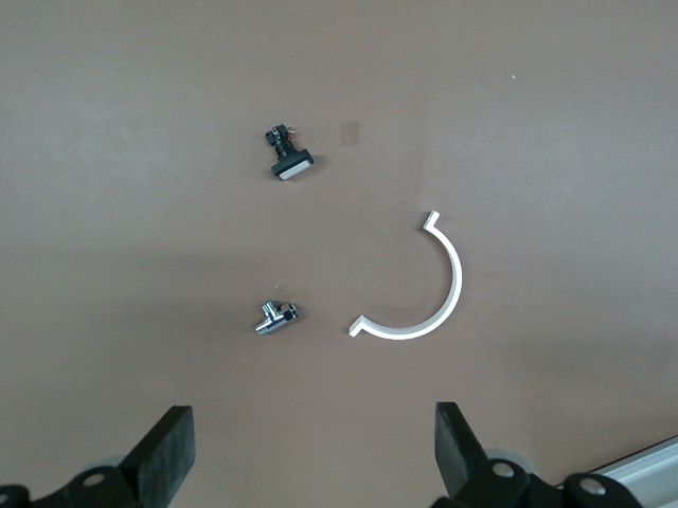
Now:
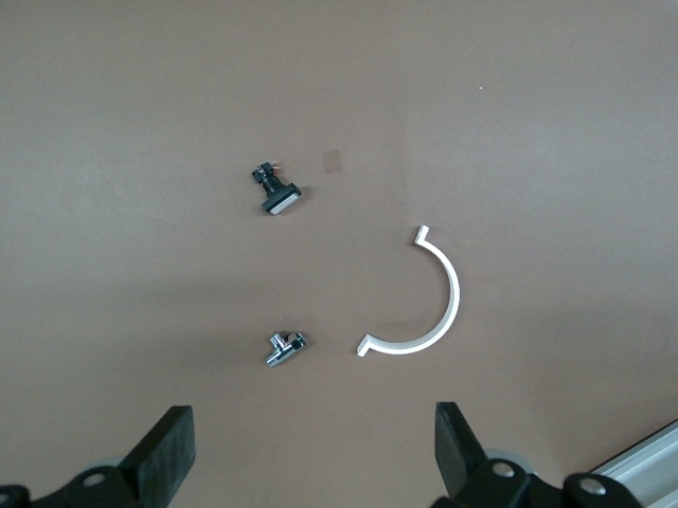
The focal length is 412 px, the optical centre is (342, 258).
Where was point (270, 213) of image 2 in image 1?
[279, 177]
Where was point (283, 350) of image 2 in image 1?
[274, 320]
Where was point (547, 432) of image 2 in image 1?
[529, 437]
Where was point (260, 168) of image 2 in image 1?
[274, 130]
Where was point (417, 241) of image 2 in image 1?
[426, 227]
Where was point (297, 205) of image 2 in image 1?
[307, 173]
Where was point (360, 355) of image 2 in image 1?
[352, 334]
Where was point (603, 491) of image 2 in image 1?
on the gripper
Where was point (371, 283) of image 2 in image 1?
[372, 263]
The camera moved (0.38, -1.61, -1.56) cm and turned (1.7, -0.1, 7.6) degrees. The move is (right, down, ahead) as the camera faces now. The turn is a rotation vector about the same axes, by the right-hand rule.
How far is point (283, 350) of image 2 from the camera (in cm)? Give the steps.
Same point in image 1: (274, 320)
Lens distortion: small
With the camera's turn undone = (274, 320) rotated by (-1.7, 0.1, -7.6) degrees = (284, 341)
Shift in y = 341 − 350 = -9 px, too small to triangulate
Depth ≈ 55.3 cm
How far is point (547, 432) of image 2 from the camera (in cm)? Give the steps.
Same point in image 1: (529, 437)
Lens distortion: small
With the camera's turn undone = (529, 437) rotated by (-1.7, 0.1, -7.6) degrees = (555, 425)
Shift in x = 555 − 547 = 8 px, too small to triangulate
Depth ≈ 57.5 cm
